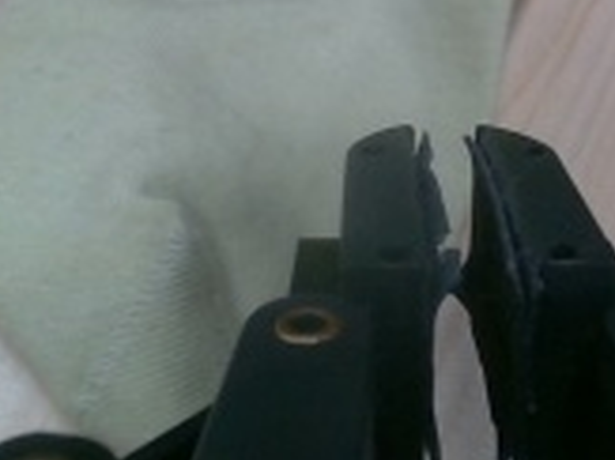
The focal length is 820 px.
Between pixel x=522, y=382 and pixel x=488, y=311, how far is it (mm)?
10 millimeters or so.

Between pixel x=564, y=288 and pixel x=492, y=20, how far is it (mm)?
83 millimeters or so.

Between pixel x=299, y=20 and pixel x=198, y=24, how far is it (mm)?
16 millimeters or so.

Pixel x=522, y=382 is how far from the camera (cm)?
It's roughly 7.5 centimeters from the lens.

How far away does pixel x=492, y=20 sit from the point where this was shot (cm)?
Around 14.1 centimeters.

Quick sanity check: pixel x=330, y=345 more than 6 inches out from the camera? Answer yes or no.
No

